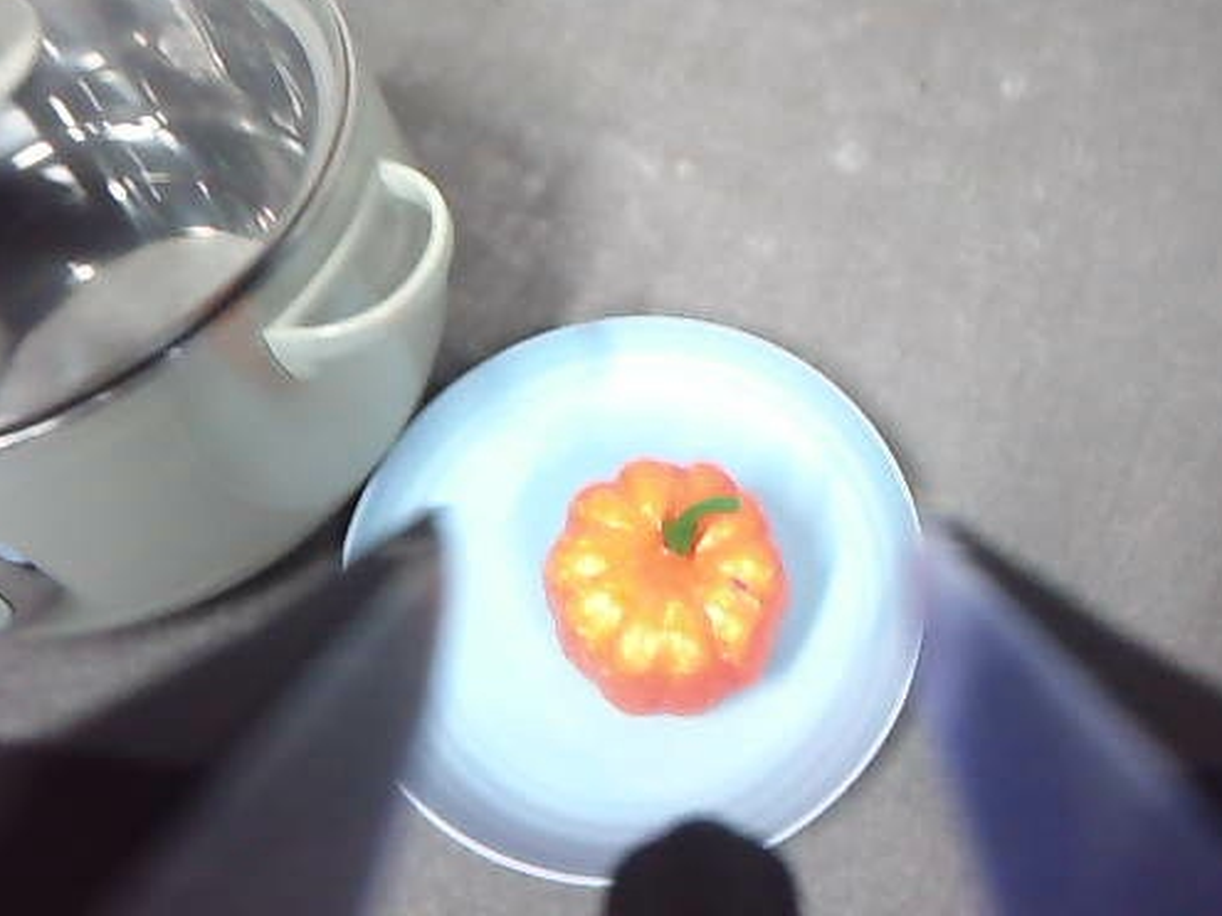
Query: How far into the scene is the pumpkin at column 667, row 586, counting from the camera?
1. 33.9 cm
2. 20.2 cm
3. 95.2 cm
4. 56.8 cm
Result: 1
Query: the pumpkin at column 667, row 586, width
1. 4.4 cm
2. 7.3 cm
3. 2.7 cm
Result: 2
